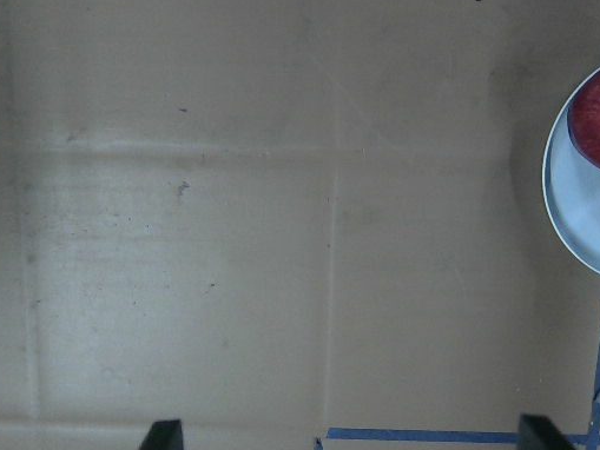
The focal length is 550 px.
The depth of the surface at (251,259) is 44.6 cm.
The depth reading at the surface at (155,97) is 42.8 cm.
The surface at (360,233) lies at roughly 44.1 cm from the camera.
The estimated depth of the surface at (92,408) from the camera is 46.8 cm.
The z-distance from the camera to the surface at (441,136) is 42.8 cm.
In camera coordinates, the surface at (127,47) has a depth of 42.3 cm.
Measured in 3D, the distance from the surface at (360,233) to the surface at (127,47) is 23.0 cm.
